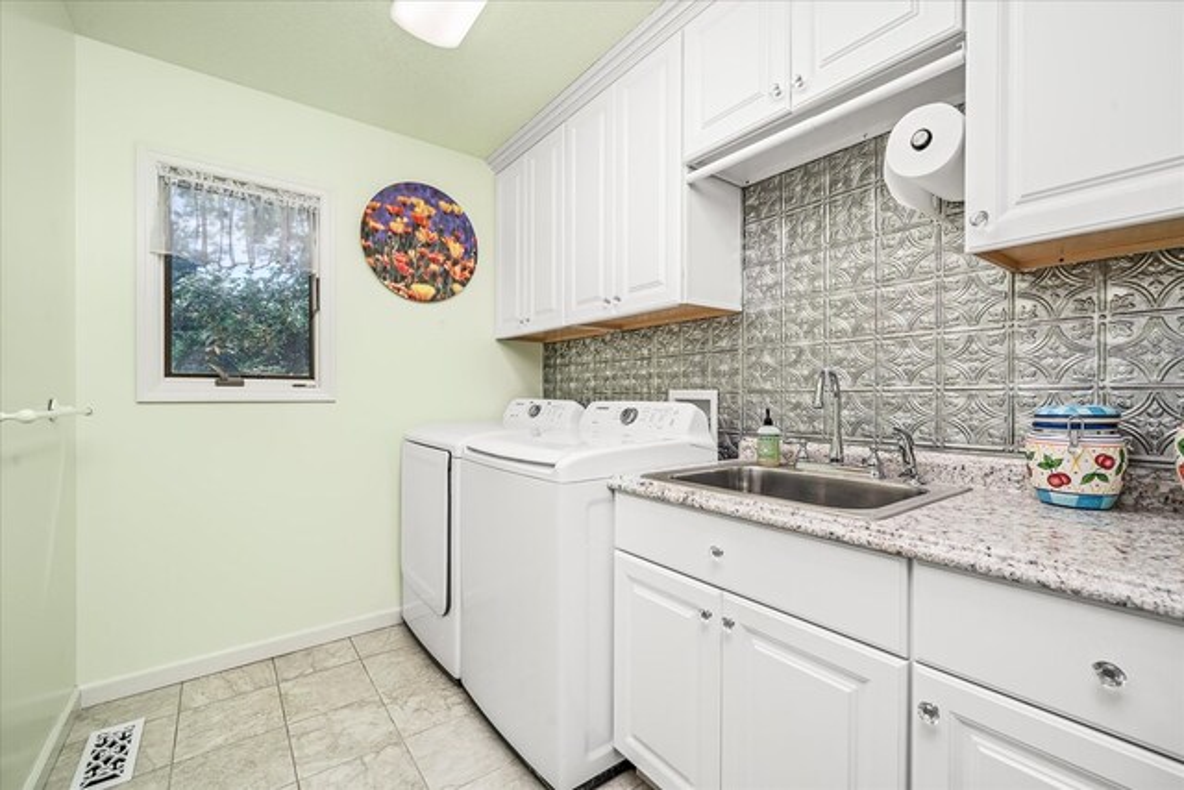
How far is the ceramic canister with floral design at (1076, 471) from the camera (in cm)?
104.4
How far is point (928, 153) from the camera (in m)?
1.168
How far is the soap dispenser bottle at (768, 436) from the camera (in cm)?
169.2
